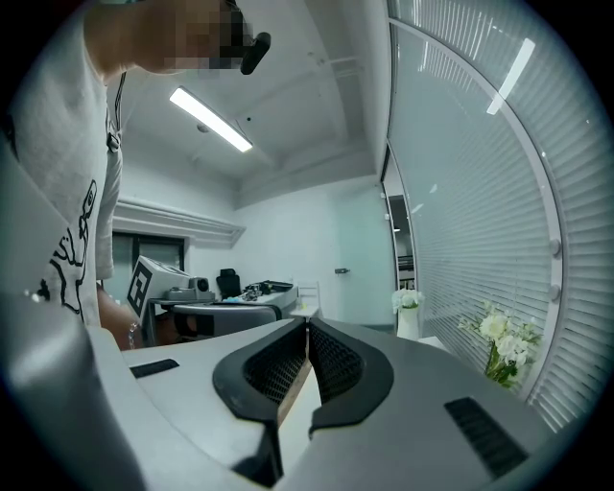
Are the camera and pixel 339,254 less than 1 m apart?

No.

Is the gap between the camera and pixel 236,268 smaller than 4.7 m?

Yes.

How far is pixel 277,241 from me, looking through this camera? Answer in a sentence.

As far as I can tell, pixel 277,241 is 2.58 m from the camera.

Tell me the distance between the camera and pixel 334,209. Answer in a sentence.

In this image, the depth of pixel 334,209 is roughly 2.23 m.

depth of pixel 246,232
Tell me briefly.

Pixel 246,232 is at a depth of 2.87 m.

